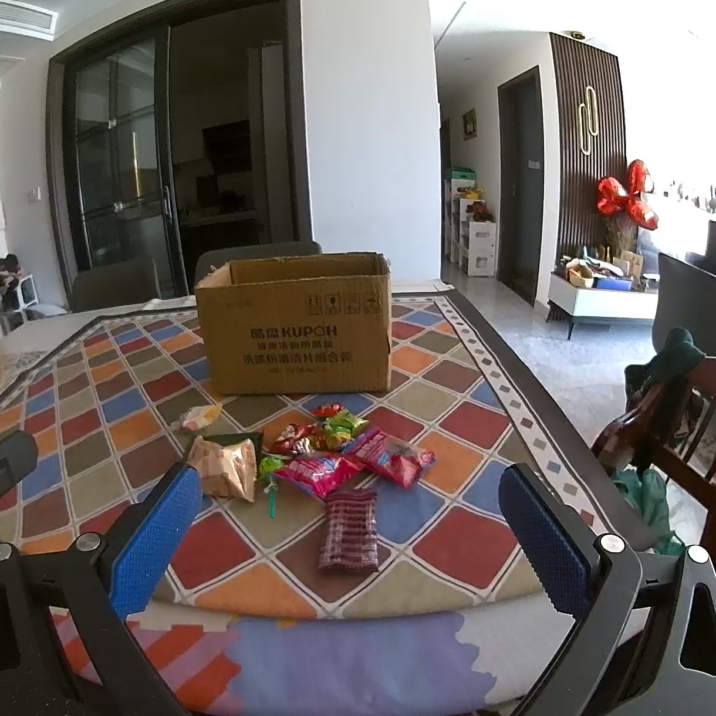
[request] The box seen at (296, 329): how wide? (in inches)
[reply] 9
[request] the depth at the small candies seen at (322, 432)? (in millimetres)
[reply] 382
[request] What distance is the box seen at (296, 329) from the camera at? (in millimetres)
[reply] 417
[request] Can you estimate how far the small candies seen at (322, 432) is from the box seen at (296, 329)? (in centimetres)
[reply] 12
